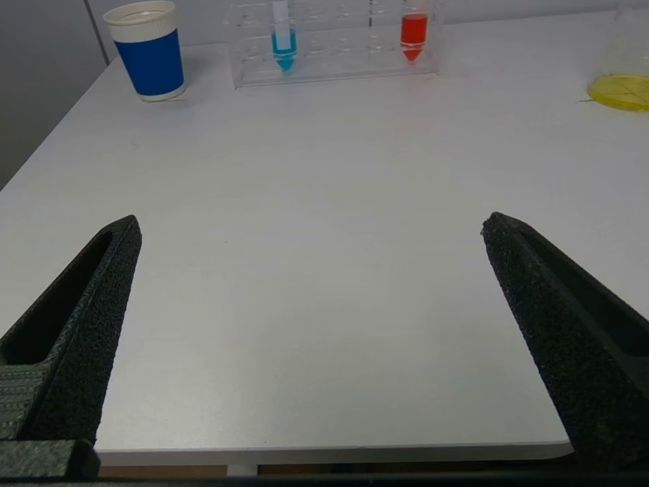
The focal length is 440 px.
From where the picture was taken, the spot at (266, 191) is about 0.354 m away.
The straight-line distance between the spot at (531, 61) and the spot at (140, 74) is 0.446 m.
In the depth comparison of the spot at (531, 61) and the spot at (314, 130), the closer one is the spot at (314, 130).
Seen from the camera, the spot at (35, 354) lies at a depth of 0.074 m.
The spot at (314, 130) and the spot at (215, 136) are 0.099 m apart.
